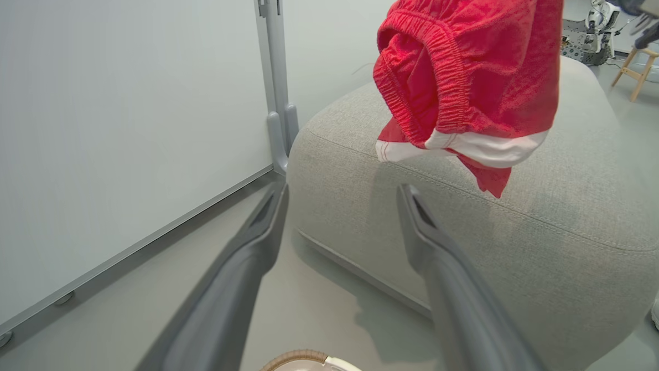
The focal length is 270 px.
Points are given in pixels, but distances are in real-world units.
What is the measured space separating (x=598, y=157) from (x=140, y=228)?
82.0cm

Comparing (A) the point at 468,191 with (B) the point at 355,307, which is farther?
(B) the point at 355,307

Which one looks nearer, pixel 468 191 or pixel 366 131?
pixel 468 191

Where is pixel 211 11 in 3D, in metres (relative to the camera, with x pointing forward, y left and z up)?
(0.503, 0.229, 0.338)

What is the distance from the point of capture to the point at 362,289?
0.585 meters

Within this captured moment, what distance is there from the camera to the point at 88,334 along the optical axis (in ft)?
1.609

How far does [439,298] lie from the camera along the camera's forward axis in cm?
7.0

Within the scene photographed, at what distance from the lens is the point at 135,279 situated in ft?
1.910

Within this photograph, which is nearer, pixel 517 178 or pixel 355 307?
pixel 517 178

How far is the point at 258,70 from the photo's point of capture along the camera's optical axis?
645 mm

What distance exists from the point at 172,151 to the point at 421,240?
0.598 meters

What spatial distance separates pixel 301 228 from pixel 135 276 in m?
0.389

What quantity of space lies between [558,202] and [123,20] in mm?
668

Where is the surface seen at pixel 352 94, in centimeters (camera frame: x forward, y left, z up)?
(54.6, -4.7, 18.7)

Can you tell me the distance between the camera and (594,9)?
203.6 centimetres

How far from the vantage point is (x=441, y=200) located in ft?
1.160

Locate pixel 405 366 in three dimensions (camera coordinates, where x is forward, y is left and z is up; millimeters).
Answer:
(468, -133, -317)

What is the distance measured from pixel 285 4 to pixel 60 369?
0.855 meters

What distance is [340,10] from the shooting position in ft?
2.570

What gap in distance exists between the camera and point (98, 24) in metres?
0.380

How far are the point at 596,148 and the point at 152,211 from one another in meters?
0.809

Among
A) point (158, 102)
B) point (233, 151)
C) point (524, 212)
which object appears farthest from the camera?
point (233, 151)

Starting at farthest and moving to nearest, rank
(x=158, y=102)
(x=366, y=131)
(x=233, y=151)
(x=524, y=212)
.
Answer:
(x=233, y=151)
(x=158, y=102)
(x=366, y=131)
(x=524, y=212)
